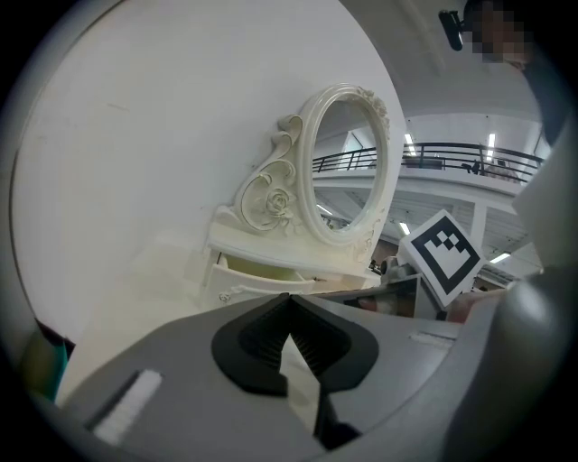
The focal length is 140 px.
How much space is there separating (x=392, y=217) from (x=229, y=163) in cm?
556.6

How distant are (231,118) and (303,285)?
39.8 centimetres

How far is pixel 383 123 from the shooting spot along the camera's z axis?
0.468 m

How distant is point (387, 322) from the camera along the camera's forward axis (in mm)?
57

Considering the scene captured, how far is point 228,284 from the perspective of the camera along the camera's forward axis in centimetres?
15.5

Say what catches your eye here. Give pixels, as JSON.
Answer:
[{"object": "drawer", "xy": [257, 275]}]

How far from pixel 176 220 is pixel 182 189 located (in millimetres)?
71

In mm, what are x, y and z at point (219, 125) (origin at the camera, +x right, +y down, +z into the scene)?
(-159, -244, 252)

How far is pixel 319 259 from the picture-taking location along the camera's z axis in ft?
1.557

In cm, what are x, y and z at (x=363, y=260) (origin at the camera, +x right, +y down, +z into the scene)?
(38.6, 15.5, 63.9)

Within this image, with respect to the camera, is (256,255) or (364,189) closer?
(256,255)

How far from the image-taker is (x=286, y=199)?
1.084ft

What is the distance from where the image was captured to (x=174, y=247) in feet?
0.860

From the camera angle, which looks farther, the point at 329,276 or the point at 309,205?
the point at 329,276

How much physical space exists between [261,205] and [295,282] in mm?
197

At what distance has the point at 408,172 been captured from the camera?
236.6 cm

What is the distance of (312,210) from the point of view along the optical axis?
38.6 centimetres

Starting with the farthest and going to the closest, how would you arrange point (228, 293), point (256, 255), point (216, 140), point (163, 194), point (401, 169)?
point (401, 169)
point (216, 140)
point (163, 194)
point (256, 255)
point (228, 293)
